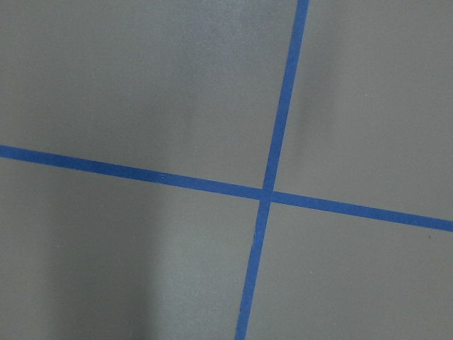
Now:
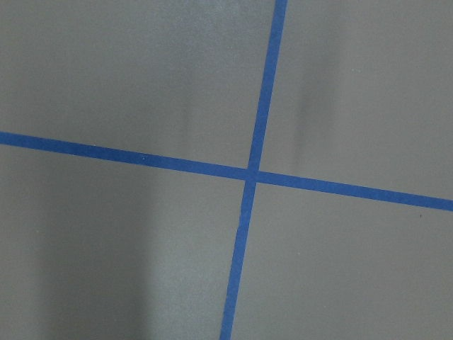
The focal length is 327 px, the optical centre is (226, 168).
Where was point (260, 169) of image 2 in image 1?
[274, 189]
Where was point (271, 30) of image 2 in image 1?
[288, 54]
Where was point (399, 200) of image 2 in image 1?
[409, 222]
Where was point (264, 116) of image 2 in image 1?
[279, 138]
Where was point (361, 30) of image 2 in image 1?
[375, 56]
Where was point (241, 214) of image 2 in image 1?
[255, 232]
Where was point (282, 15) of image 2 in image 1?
[299, 41]
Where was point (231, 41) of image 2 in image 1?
[249, 65]
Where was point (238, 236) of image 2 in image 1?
[251, 254]
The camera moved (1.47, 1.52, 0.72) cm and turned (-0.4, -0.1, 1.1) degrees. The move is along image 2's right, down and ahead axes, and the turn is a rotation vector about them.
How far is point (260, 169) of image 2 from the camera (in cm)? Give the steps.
Same point in image 1: (274, 189)
Lens distortion: small
With the camera's turn undone = (274, 189) rotated by (0.4, 0.1, -1.1) degrees = (275, 186)
Disparity in y = 186 - 169 = 17 px
Pixels from centre = 186 - 168 = 18 px
Depth = (focal length · move down - pixels from centre · move ahead) / disparity = (327 · 1.52 - 18 · 0.72) / 17 = (497.04 - 12.96) / 17 = 484.08 / 17 = 28.5 cm
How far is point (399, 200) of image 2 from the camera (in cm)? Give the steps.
Same point in image 1: (409, 222)
Lens distortion: small
With the camera's turn undone = (409, 222) rotated by (0.4, 0.1, -1.1) degrees = (411, 216)
Disparity in y = 216 - 200 = 16 px
Pixels from centre = 216 - 168 = 48 px
Depth = (focal length · move down - pixels from centre · move ahead) / disparity = (327 · 1.52 - 48 · 0.72) / 16 = (497.04 - 34.56) / 16 = 462.48 / 16 = 28.9 cm
